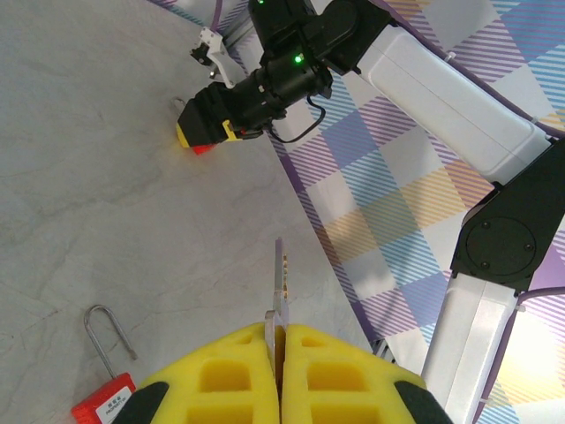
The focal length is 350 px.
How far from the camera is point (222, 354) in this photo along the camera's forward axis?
2.89 inches

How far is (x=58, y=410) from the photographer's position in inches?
9.40

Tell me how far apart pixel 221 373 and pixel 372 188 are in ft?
2.153

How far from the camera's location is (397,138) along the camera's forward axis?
65.7cm

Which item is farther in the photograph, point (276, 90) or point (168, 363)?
point (276, 90)

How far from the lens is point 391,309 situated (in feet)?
2.304

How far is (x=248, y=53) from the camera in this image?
2.567ft

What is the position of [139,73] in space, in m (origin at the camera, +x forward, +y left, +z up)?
(0.467, 0.186, 0.189)

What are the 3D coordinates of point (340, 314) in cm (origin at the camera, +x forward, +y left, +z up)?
(61.2, -11.1, -17.8)

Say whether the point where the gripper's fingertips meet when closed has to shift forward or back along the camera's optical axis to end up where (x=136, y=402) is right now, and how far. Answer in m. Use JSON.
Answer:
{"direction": "back", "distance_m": 0.035}

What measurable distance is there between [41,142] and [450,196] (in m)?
0.617

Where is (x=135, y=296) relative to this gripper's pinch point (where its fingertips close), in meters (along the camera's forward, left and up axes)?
(0.229, 0.133, -0.042)

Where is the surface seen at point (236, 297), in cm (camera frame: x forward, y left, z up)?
(42.7, 5.1, -10.3)

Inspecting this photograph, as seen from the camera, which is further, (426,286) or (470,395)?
(426,286)

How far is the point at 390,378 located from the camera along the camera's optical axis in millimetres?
64

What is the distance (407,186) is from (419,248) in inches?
4.76

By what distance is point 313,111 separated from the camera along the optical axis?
28.71 inches

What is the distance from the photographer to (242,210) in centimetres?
51.6

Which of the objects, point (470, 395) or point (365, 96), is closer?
point (470, 395)

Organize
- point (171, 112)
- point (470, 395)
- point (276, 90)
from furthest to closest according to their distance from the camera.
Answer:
point (171, 112), point (276, 90), point (470, 395)

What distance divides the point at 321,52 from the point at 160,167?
0.744ft

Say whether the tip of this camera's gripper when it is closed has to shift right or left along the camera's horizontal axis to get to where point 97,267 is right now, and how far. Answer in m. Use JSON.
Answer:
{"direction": "left", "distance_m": 0.160}

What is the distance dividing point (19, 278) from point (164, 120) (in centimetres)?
27.4

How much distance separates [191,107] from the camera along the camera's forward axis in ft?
1.383

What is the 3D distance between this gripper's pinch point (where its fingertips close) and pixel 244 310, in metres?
0.347

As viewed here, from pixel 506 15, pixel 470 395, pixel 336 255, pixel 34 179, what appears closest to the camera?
pixel 34 179

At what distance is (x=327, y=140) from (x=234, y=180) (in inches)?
10.83
